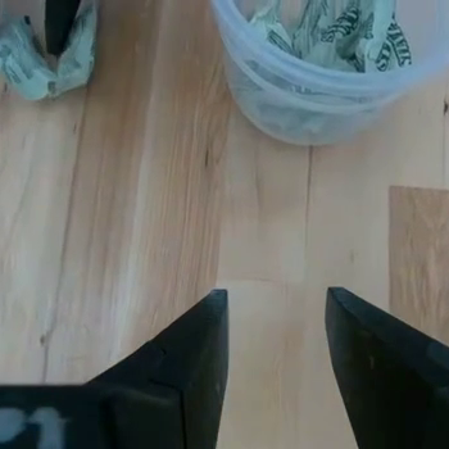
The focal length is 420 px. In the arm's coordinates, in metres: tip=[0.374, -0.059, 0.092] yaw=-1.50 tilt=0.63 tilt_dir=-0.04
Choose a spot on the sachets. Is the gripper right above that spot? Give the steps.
Sachets: at (36, 64)
Spot straight below the gripper: (249, 329)
Offset right in the picture ~ -0.108 m
Offset up in the picture ~ 0.128 m
Picture right, in the arm's axes = (cos(yaw), sin(yaw)) = (cos(-1.50), sin(-1.50)) = (0.071, -0.997)
Picture up, in the arm's axes = (-sin(yaw), cos(yaw)) = (0.997, 0.071)
Move = offset right * picture right + offset up * picture up = -0.108 * (0.071, -0.997) + 0.128 * (0.997, 0.071) = (0.120, 0.117) m
New position = tip + move = (0.374, -0.059) + (0.120, 0.117) = (0.494, 0.058) m
Length of the move = sqrt(0.120**2 + 0.117**2) = 0.168 m
Lined up (within 0.02 m)? 0.168 >= 0.02, so no
